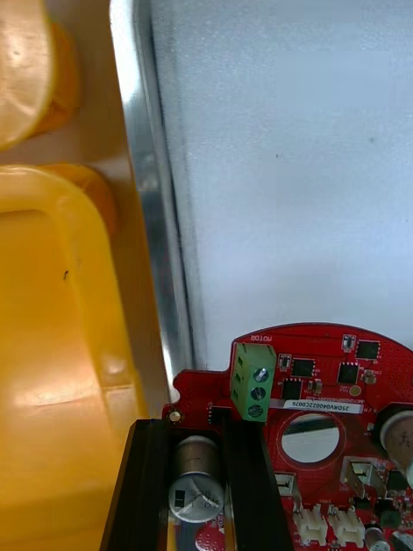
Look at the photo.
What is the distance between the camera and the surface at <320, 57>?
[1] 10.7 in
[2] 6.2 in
2

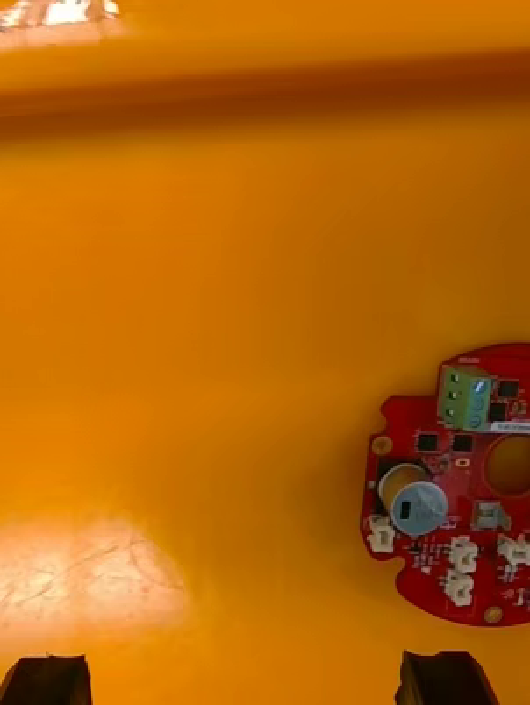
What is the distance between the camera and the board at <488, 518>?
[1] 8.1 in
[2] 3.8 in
1

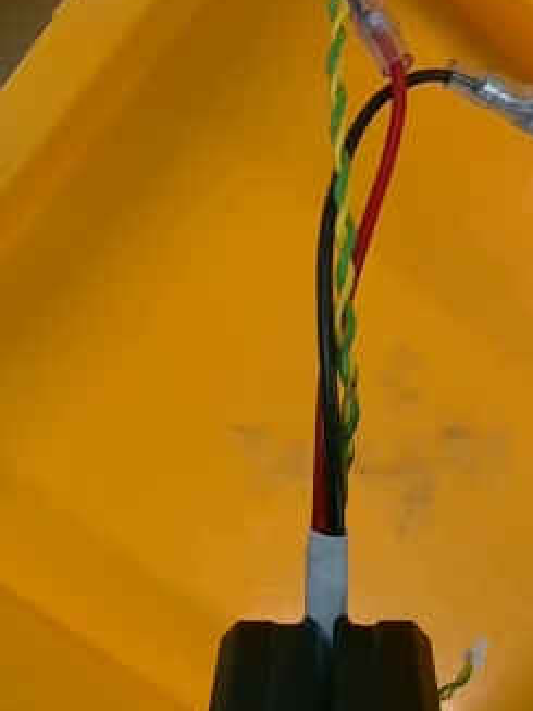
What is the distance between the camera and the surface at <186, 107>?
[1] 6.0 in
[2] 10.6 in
2

